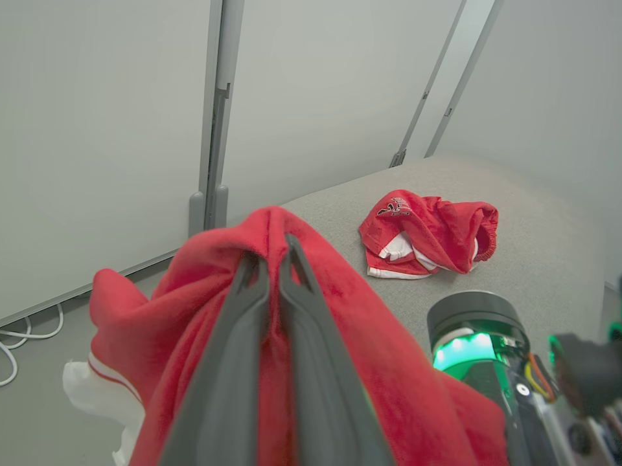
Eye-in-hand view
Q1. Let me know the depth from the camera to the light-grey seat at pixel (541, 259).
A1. roughly 61 centimetres

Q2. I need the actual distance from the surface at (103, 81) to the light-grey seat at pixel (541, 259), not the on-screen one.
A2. roughly 83 centimetres

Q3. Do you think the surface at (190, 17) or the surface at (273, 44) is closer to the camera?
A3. the surface at (190, 17)

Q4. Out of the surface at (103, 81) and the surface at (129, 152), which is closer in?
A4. the surface at (103, 81)

